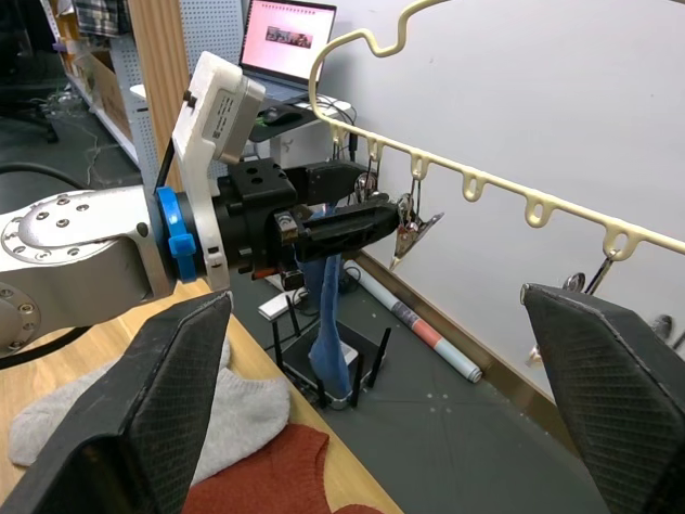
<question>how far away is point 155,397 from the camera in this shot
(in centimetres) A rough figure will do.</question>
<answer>7 cm</answer>
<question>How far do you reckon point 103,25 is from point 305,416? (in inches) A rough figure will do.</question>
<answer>59 in</answer>
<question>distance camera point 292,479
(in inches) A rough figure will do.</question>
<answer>12 in</answer>
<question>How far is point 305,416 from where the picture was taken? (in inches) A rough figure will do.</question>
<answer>14 in</answer>
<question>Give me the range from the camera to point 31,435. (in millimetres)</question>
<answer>327 mm</answer>
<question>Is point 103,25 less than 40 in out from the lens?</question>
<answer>No</answer>
